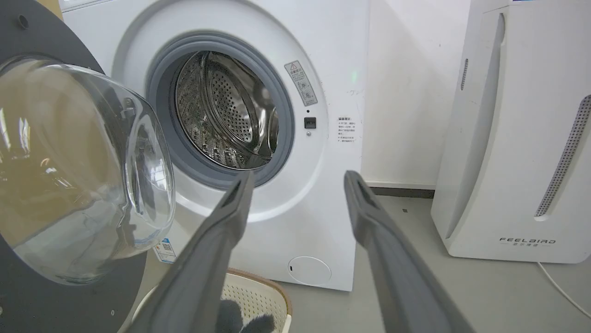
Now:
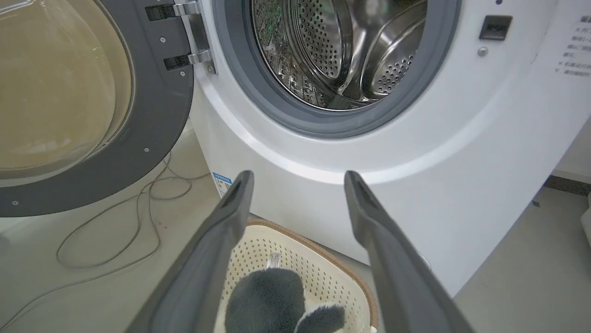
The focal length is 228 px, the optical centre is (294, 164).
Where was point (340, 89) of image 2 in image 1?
[255, 149]
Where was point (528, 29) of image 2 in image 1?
[323, 123]
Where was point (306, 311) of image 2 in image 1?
[244, 325]
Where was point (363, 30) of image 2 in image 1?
[262, 109]
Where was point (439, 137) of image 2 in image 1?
[304, 179]
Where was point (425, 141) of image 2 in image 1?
[298, 183]
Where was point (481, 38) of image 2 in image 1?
[305, 127]
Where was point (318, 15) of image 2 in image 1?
[229, 99]
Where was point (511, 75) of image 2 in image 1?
[324, 144]
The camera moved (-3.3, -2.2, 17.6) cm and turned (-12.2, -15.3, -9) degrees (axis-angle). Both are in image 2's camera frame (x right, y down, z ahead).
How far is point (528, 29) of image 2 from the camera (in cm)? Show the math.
Same point in image 1: (323, 123)
Lens distortion: too large to triangulate
Estimated depth ≈ 19.1 cm
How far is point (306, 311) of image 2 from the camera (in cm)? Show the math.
Same point in image 1: (244, 325)
Lens distortion: small
Without the rotation = (244, 325) rotated by (12.2, 15.3, 9) degrees = (290, 254)
Shift in y = 254 - 311 = -57 px
Pixels from centre = 254 - 164 = 90 px
Depth = (focal length * move down - pixels from centre * move ahead) / shift = (228 * (-2.2) - 90 * 17.6) / (-57) = (-501.6 - 1584) / (-57) = -2085.6 / (-57) = 36.6 cm
